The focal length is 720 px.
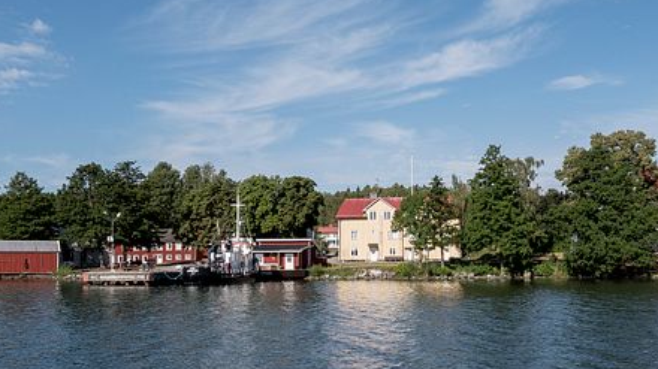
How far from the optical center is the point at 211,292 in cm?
7296

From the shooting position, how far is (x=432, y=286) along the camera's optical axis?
74806mm

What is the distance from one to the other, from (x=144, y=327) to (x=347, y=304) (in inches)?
726

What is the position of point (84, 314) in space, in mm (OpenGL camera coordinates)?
(-17434, -9377, -52532)

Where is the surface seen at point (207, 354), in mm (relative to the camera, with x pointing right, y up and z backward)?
(-5796, -8192, -34595)

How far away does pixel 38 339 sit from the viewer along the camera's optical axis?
39726mm

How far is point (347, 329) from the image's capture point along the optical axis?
4261 cm

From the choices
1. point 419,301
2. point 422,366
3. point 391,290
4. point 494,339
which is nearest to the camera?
point 422,366

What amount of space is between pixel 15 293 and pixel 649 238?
65.3 metres

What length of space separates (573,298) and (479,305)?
935cm

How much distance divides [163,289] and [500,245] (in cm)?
3691

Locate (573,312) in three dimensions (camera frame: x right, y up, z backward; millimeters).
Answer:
(16761, -8826, -47718)

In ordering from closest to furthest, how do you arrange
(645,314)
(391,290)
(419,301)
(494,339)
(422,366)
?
(422,366)
(494,339)
(645,314)
(419,301)
(391,290)

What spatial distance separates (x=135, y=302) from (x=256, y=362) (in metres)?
32.2

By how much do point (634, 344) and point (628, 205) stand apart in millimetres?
46905

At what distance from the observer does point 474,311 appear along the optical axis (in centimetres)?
5038

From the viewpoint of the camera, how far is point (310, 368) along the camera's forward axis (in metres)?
30.8

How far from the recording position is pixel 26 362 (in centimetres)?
3309

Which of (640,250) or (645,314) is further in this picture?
(640,250)

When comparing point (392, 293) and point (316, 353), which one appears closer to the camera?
point (316, 353)

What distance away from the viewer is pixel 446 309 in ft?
170

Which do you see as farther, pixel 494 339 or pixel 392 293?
pixel 392 293

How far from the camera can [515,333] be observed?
38909mm
